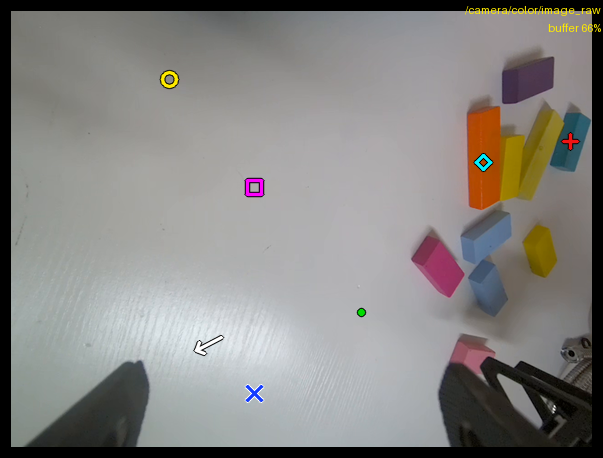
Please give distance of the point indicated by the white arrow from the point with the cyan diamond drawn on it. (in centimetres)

29.0

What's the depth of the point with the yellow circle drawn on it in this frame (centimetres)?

16.6

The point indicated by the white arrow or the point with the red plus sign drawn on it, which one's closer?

point indicated by the white arrow

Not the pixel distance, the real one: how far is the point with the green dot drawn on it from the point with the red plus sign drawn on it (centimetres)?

31.3

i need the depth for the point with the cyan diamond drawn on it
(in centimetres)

28.9

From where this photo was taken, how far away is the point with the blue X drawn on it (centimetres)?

25.1

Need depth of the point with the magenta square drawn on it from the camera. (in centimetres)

20.6

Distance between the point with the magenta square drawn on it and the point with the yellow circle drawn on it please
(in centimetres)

7.9

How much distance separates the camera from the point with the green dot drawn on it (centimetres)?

28.3

